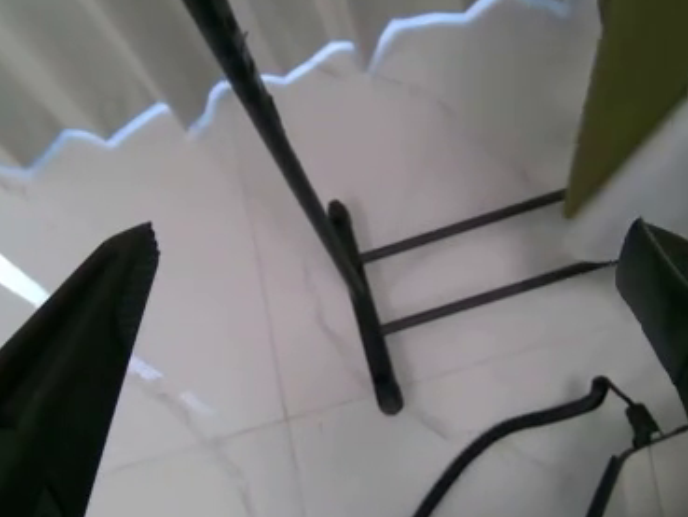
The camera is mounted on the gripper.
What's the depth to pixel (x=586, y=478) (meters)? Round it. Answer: It's about 0.88 meters away.
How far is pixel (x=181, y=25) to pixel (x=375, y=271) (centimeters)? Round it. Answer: My estimate is 64 centimeters.
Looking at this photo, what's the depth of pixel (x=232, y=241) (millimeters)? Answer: 1198 millimeters.
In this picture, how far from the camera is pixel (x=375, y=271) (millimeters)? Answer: About 1101 millimeters from the camera.
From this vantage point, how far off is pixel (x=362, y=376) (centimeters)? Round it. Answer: Maybe 102 centimeters.
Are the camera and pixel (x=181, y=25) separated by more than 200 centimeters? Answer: no
